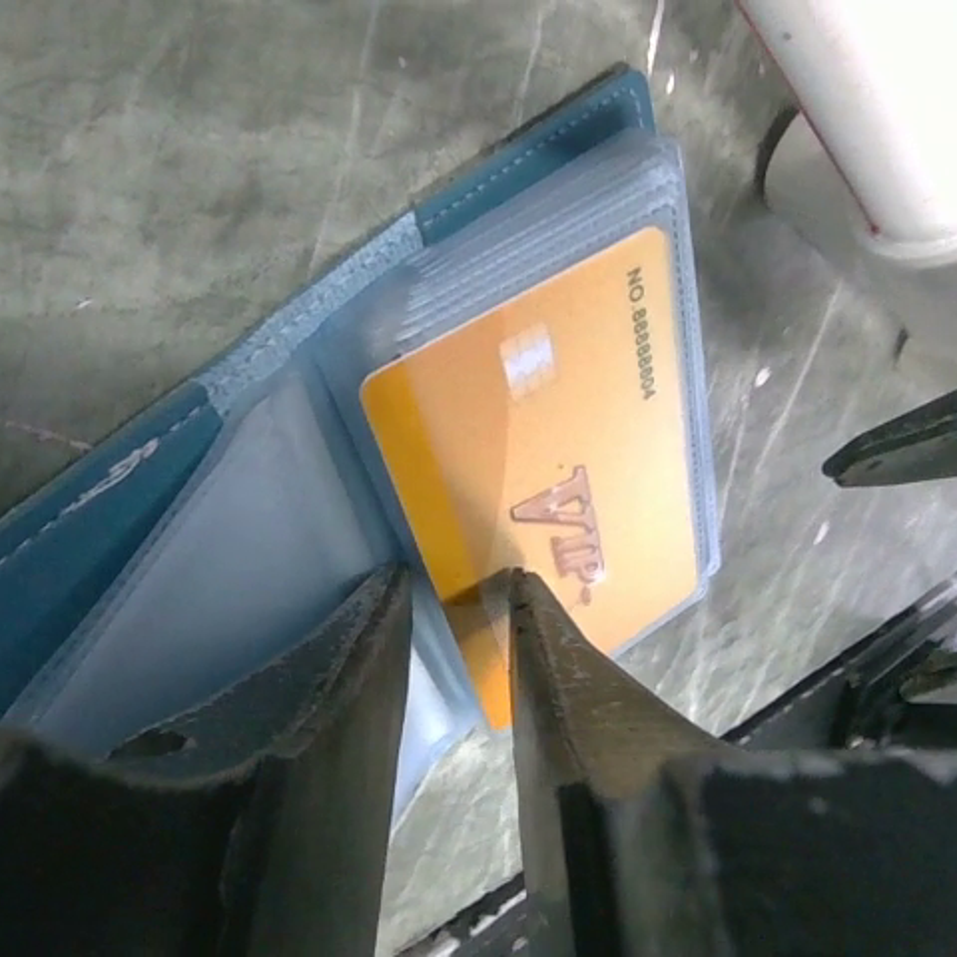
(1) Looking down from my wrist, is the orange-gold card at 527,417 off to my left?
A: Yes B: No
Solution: B: No
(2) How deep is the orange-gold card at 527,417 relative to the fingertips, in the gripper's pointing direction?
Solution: 1.2 centimeters
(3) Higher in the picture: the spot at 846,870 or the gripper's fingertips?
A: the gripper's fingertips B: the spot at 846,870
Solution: A: the gripper's fingertips
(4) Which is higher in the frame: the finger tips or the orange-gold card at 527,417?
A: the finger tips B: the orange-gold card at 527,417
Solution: B: the orange-gold card at 527,417
